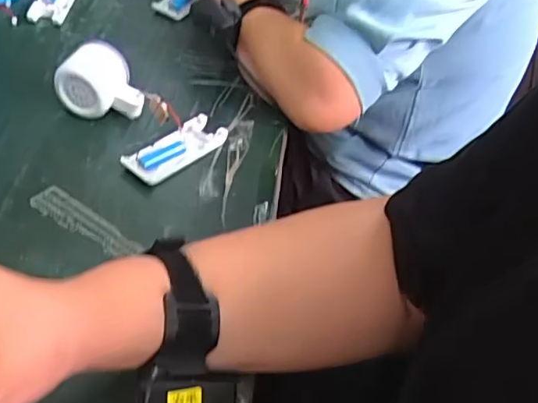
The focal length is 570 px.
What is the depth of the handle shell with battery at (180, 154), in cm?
54.9
